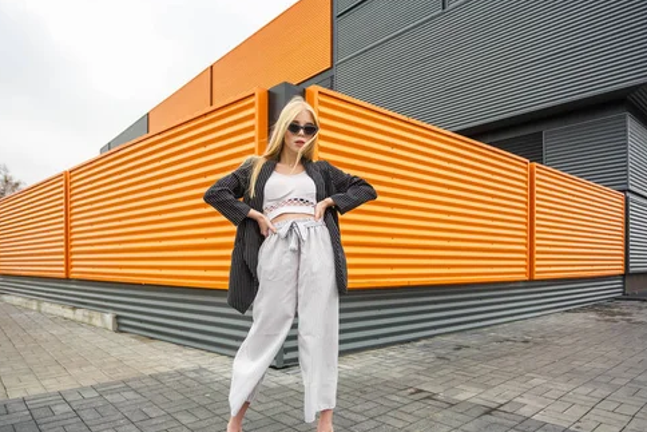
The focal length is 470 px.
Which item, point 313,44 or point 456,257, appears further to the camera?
point 313,44

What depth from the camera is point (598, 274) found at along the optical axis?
35.0 ft

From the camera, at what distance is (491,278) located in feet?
23.7

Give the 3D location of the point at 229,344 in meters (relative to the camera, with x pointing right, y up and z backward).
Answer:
(-1.01, -1.37, -5.02)

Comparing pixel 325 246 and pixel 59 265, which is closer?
pixel 325 246

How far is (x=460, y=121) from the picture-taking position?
13.6 metres

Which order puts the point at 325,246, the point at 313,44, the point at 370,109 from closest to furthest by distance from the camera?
1. the point at 325,246
2. the point at 370,109
3. the point at 313,44

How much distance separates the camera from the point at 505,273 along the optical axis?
7.62m

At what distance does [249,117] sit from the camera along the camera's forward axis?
4842 mm

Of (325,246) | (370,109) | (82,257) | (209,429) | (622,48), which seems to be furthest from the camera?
(622,48)

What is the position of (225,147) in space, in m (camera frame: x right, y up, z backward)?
(-1.07, 0.74, -5.10)

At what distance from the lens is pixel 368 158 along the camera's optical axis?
17.4 feet

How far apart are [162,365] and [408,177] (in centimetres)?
351

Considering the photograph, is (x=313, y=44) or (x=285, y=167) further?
(x=313, y=44)

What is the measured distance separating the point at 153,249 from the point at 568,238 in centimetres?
789

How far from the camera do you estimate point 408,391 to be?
385 centimetres

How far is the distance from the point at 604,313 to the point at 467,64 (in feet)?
25.0

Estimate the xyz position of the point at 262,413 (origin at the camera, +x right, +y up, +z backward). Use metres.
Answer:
(-0.43, -1.39, -3.29)

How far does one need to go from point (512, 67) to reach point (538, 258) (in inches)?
244

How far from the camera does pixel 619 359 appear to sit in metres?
5.10

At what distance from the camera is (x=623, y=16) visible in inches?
420

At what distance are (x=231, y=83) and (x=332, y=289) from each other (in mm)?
22541

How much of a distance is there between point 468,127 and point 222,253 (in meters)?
10.4
